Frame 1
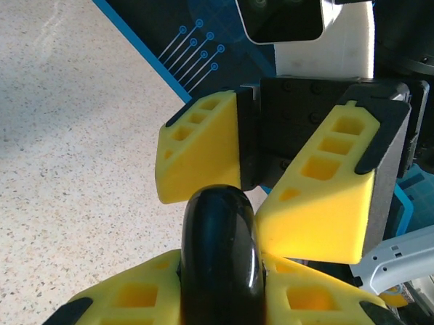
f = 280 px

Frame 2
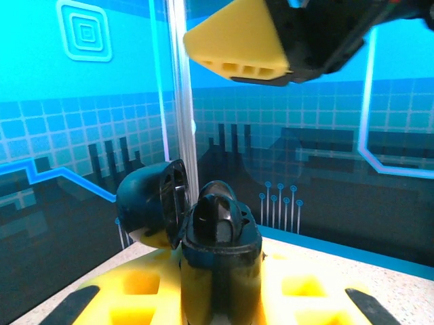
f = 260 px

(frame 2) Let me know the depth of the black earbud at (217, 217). Around 6.2 centimeters.
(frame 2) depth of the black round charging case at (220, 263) Around 5.8 centimeters.
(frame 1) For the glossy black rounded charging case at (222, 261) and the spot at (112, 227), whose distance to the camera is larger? The spot at (112, 227).
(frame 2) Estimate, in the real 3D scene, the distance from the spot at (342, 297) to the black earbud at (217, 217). Around 3.4 centimeters.
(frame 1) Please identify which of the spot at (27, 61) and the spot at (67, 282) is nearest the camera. The spot at (67, 282).
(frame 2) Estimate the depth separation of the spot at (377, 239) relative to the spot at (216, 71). Around 46.9 centimeters.
